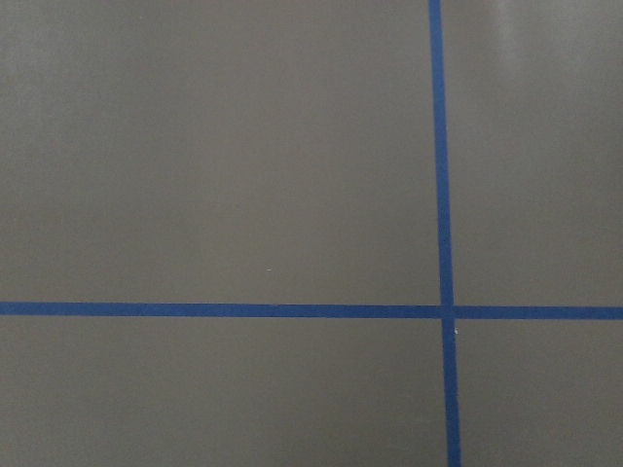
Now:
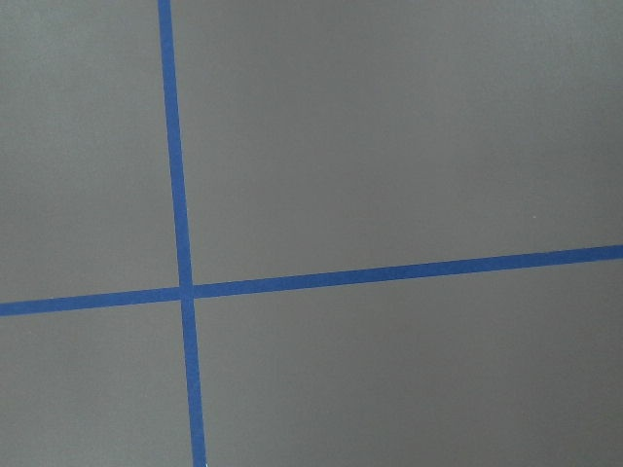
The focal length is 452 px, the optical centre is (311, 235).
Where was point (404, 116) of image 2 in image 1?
[162, 162]
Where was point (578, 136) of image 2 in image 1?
[319, 199]
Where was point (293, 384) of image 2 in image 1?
[16, 409]
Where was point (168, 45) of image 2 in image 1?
out of view
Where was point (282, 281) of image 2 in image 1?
[22, 306]
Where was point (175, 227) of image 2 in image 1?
out of view
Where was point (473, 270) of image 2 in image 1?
[205, 315]
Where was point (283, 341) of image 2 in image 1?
[13, 365]
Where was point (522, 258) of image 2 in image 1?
[252, 307]
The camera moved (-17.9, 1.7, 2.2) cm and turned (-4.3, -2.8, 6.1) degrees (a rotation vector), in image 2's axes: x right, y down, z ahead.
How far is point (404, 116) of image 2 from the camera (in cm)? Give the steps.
Match in image 1: (162, 162)
Lens distortion: small
Without the rotation = (162, 162) rotated by (4.3, 2.8, -6.1) degrees = (176, 143)
Disparity in x = 176 − 404 = -228 px
Pixels from centre = 176 − 311 = -135 px
Depth = (focal length × move right − pixels from centre × move ahead) / disparity = (452 × (-17.9) − (-135) × 2.2) / (-228) = (-8090.8 − (-297)) / (-228) = -7793.8 / (-228) = 34.2 cm
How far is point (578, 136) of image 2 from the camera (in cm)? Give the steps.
Match in image 1: (319, 199)
Lens distortion: small
Without the rotation = (319, 199) rotated by (4.3, 2.8, -6.1) degrees = (336, 163)
Disparity in x = 336 − 578 = -242 px
Pixels from centre = 336 − 311 = 25 px
Depth = (focal length × move right − pixels from centre × move ahead) / disparity = (452 × (-17.9) − 25 × 2.2) / (-242) = (-8090.8 − 55) / (-242) = -8145.8 / (-242) = 33.7 cm
